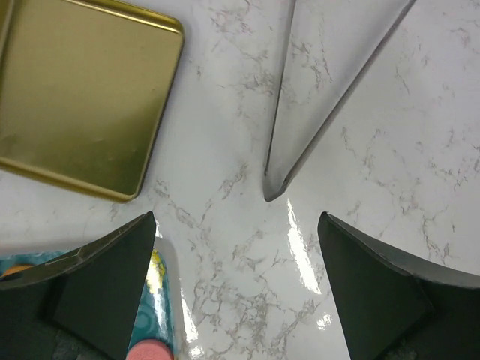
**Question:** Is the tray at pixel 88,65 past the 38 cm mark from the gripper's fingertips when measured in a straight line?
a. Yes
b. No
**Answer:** b

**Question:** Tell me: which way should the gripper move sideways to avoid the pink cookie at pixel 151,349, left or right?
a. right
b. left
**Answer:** a

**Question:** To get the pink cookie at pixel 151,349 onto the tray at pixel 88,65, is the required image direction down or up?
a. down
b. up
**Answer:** b

